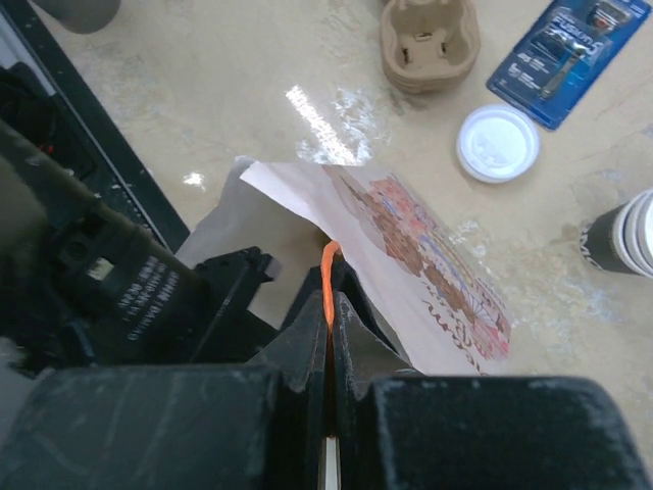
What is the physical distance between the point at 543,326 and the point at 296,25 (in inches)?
19.52

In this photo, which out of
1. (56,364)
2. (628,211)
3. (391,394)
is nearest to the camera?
(391,394)

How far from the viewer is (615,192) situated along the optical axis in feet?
1.55

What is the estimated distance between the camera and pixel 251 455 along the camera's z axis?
3.1 cm

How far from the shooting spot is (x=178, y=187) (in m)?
0.53

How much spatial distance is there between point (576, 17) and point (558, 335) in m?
0.39

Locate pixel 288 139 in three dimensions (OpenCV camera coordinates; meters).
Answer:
(-0.060, -0.145, 0.522)

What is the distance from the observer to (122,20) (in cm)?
56.4

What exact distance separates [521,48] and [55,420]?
1.952 feet

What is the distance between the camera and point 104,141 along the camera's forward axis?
552mm

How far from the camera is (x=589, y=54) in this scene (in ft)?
1.58

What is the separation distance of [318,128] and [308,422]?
19.84 inches

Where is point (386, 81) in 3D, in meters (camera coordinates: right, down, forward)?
(0.066, -0.219, 0.515)

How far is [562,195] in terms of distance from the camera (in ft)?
1.57

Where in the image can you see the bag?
[408,245]

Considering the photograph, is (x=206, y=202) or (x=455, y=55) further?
(x=206, y=202)

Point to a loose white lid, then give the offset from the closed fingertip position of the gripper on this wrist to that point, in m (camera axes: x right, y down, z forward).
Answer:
[497,142], offset (0.196, -0.148, 0.327)

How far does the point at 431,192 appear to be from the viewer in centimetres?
49.7
